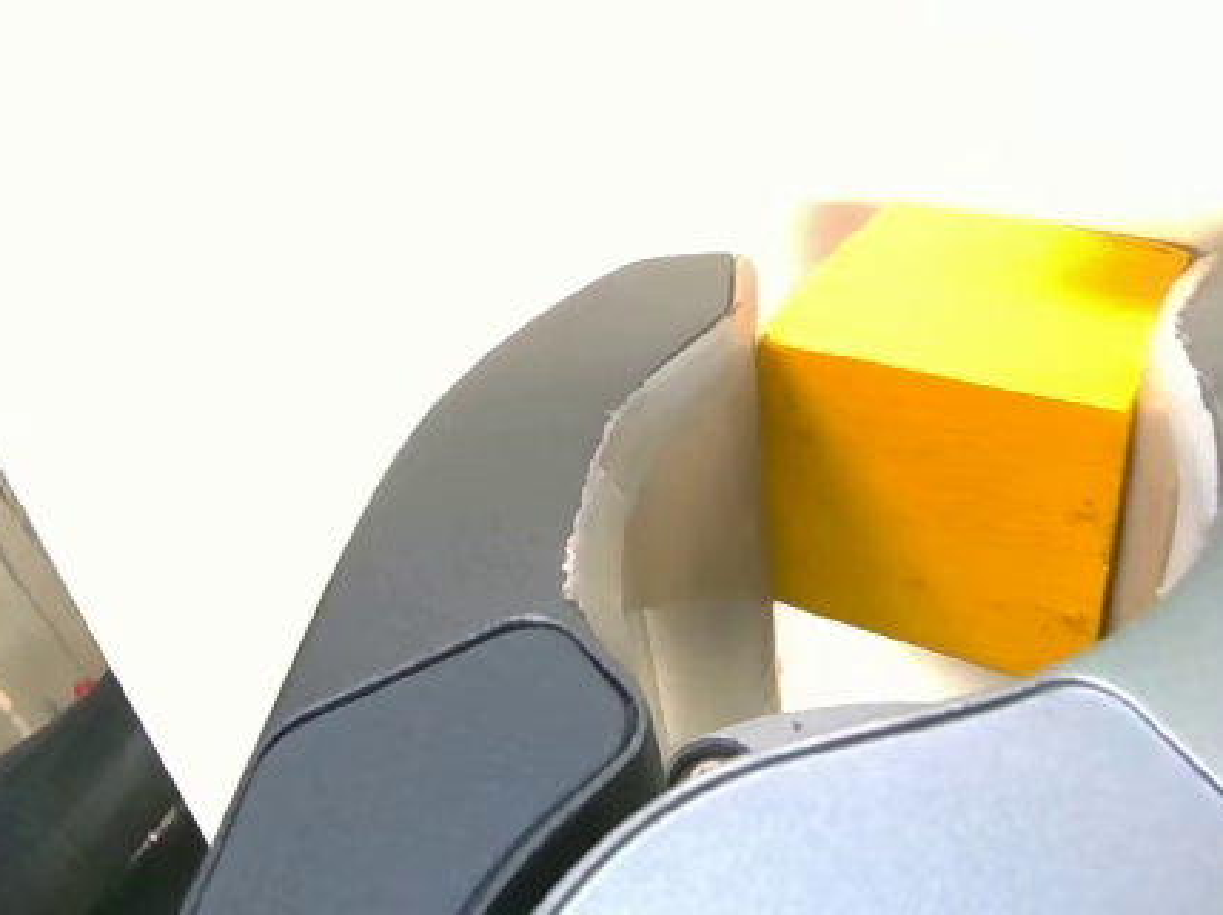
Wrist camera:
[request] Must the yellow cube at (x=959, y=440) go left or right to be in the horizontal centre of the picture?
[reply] left
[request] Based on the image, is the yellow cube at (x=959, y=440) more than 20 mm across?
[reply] yes
